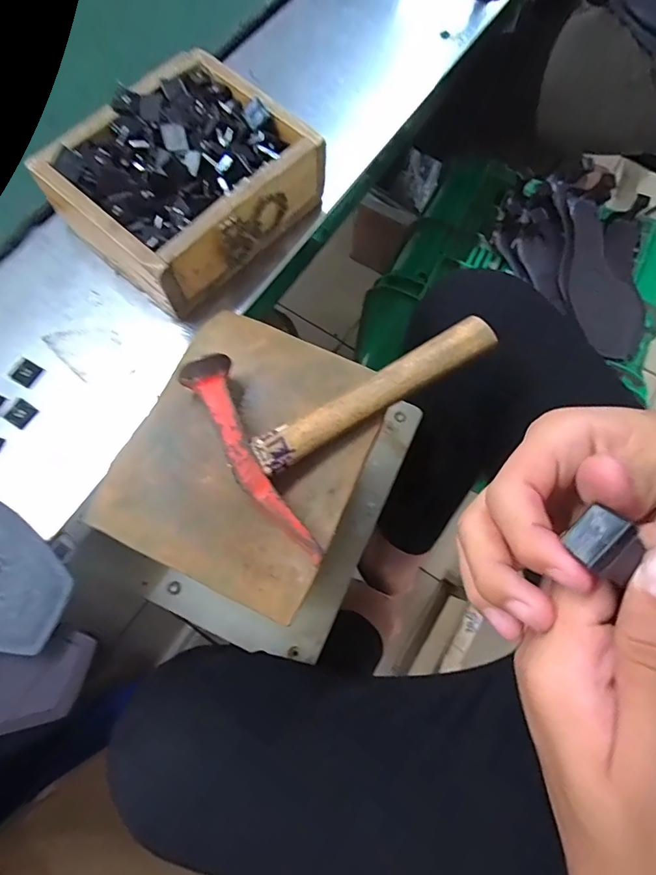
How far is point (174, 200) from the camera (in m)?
0.358
